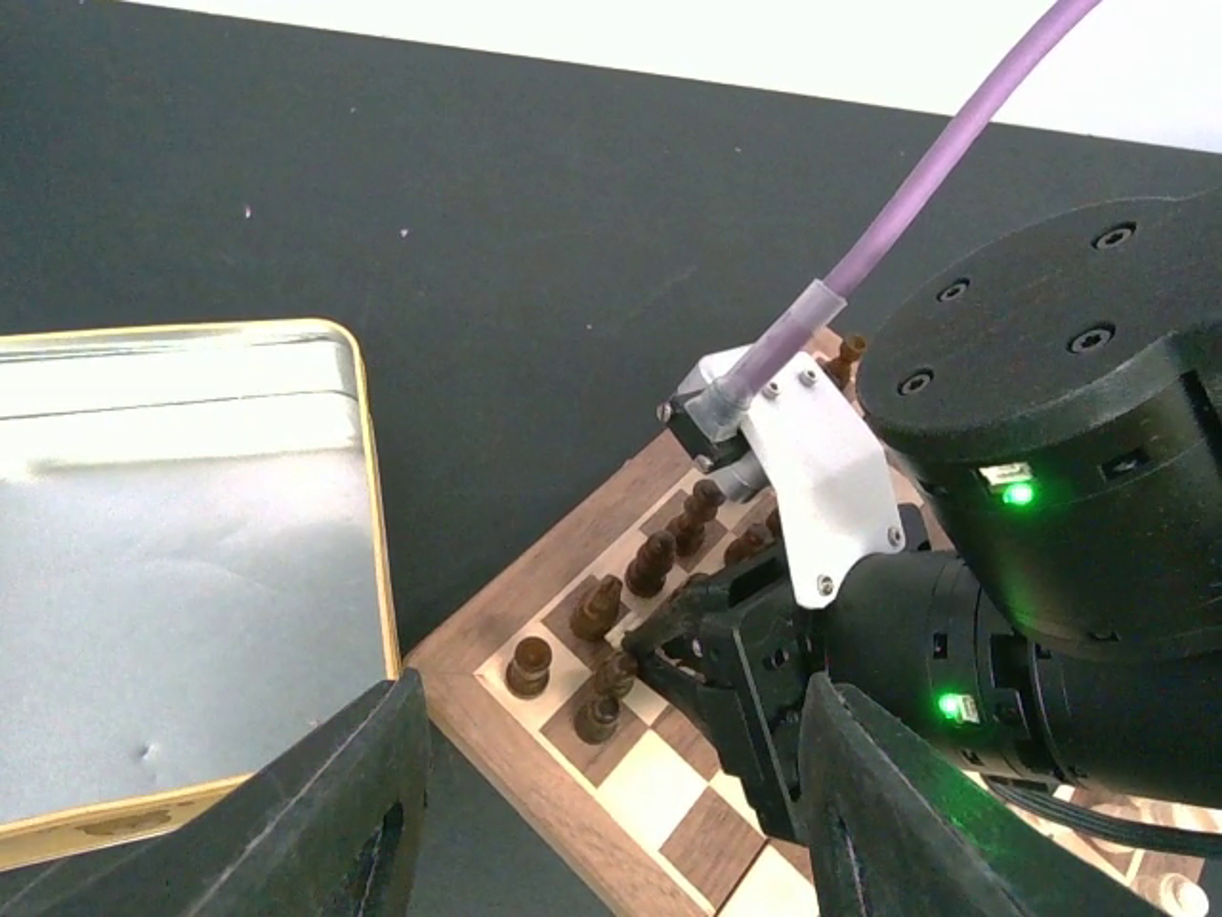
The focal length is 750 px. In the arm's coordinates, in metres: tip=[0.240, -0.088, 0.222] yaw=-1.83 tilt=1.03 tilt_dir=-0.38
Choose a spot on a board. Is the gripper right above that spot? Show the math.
Board: pixel (638, 810)
Where the gripper would land: (500, 863)
Offset right in the picture: about 0.046 m
Offset up in the picture: about 0.016 m
Picture right, in the arm's axes = (cos(yaw), sin(yaw)) = (cos(-1.83), sin(-1.83)) = (-0.256, -0.967)
Picture up, in the arm's axes = (-sin(yaw), cos(yaw)) = (0.967, -0.256)
Move = offset right * picture right + offset up * picture up = 0.046 * (-0.256, -0.967) + 0.016 * (0.967, -0.256) = (0.004, -0.049) m
Target = tip + move = (0.240, -0.088) + (0.004, -0.049) = (0.244, -0.137) m
Length of the move = sqrt(0.004^2 + (-0.049)^2) = 0.049 m
Lined up (within 0.02 m)? 0.049 >= 0.02, so no
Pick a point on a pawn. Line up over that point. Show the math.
Pawn: pixel (596, 616)
Where the gripper would land: (500, 863)
Offset right in the picture: about 0.024 m
Offset up in the picture: about 0.080 m
Picture right, in the arm's axes = (cos(yaw), sin(yaw)) = (cos(-1.83), sin(-1.83)) = (-0.256, -0.967)
Picture up, in the arm's axes = (-sin(yaw), cos(yaw)) = (0.967, -0.256)
Move = offset right * picture right + offset up * picture up = 0.024 * (-0.256, -0.967) + 0.080 * (0.967, -0.256) = (0.071, -0.044) m
Target = tip + move = (0.240, -0.088) + (0.071, -0.044) = (0.311, -0.132) m
Length of the move = sqrt(0.071^2 + (-0.044)^2) = 0.084 m
Lined up to begin with (within 0.02 m)? 0.084 >= 0.02, so no
